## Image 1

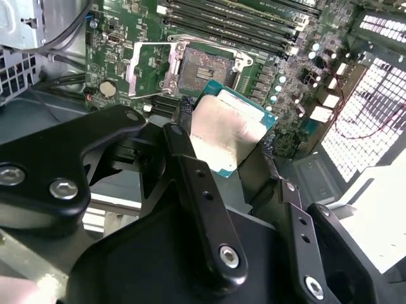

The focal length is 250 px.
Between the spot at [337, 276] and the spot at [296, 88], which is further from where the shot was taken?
The spot at [296, 88]
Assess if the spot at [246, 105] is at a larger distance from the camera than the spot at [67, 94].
No
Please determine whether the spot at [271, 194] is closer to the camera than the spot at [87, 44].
Yes
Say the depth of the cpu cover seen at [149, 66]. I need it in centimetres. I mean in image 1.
About 30 cm
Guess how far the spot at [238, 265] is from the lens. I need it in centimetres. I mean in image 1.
About 6 cm
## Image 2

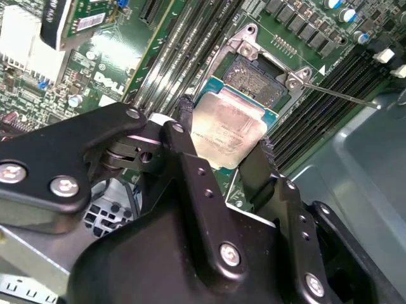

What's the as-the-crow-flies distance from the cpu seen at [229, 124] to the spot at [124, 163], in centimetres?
About 6 cm
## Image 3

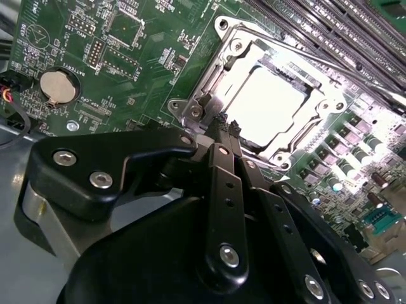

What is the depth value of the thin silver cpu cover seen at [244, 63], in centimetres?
About 14 cm
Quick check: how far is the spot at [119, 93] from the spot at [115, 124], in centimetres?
About 2 cm
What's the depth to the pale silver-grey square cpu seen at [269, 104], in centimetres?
About 16 cm
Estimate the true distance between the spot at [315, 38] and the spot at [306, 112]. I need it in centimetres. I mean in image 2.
About 6 cm
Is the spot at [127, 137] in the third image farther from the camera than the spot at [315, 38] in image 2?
No
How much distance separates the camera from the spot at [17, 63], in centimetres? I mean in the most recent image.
About 15 cm
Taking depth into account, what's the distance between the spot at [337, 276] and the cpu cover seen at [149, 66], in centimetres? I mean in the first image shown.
About 28 cm
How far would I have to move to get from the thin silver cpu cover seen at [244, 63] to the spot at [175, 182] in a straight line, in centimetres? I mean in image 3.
About 8 cm
